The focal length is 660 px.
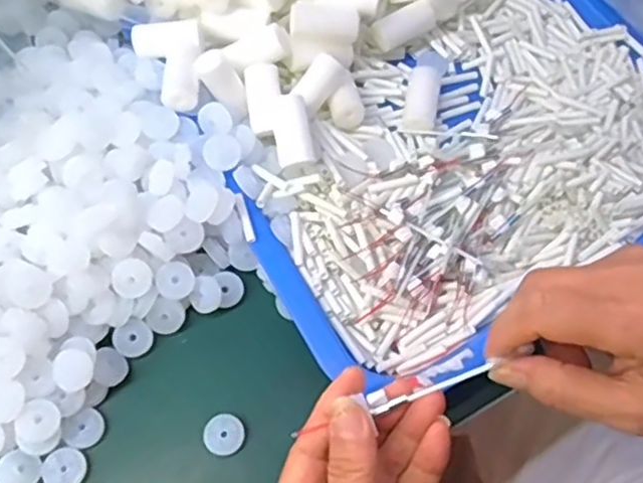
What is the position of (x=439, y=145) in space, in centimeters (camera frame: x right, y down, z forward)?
(7.7, -6.3, 43.0)

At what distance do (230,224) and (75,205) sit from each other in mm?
83

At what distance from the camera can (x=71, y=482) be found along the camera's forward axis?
34.6 cm

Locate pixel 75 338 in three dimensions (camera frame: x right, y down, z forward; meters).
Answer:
(-0.129, 0.051, 0.356)

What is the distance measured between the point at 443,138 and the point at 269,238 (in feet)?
0.45

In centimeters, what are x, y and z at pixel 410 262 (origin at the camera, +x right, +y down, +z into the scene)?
(5.0, 1.2, 37.3)

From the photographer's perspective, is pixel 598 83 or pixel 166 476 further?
pixel 598 83

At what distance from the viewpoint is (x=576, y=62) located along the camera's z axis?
44.5 centimetres

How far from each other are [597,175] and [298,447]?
24.4cm

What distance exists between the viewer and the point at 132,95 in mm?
408

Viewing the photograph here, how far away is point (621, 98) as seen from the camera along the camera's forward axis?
0.42 m

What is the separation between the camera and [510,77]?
0.45 meters

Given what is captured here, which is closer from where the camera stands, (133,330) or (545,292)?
(545,292)

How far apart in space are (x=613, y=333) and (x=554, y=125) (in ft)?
0.60

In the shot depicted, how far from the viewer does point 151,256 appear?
366mm

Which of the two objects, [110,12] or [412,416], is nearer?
[412,416]

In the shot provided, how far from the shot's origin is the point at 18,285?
355 mm

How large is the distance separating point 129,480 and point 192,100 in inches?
8.26

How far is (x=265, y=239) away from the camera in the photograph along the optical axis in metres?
0.37

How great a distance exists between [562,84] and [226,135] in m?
0.23

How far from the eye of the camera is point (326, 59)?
401mm

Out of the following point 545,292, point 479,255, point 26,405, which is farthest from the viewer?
point 479,255

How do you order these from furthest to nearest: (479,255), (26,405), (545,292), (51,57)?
1. (51,57)
2. (479,255)
3. (26,405)
4. (545,292)
